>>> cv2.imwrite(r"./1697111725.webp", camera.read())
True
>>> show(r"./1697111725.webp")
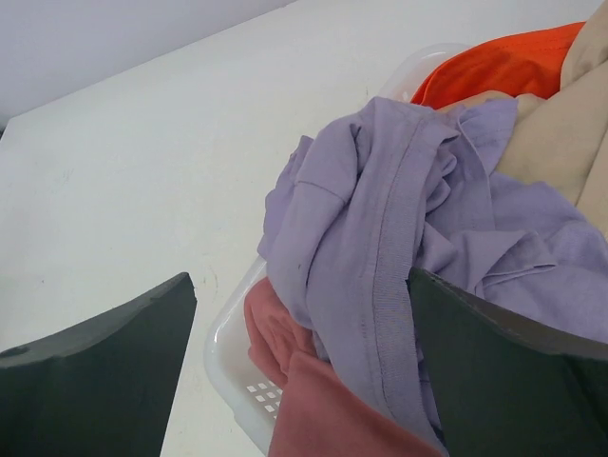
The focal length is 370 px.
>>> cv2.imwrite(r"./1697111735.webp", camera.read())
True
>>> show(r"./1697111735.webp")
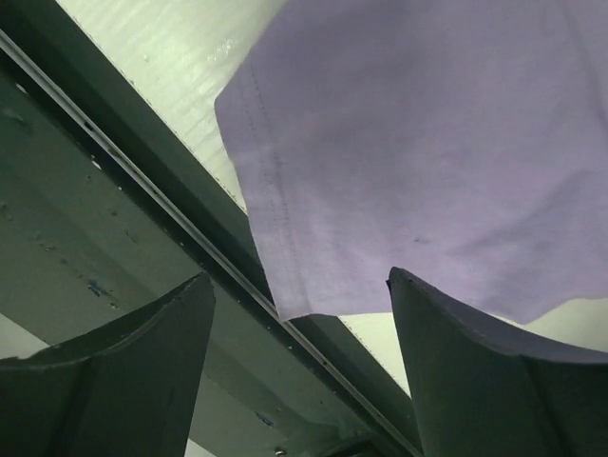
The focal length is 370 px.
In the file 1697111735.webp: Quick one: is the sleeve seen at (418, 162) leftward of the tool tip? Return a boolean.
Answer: False
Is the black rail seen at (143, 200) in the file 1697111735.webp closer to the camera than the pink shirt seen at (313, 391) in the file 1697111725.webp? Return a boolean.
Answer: True
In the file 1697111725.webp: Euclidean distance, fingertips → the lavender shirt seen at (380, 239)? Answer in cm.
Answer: 5.9 cm.
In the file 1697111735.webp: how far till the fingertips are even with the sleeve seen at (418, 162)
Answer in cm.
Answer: 4.9 cm.
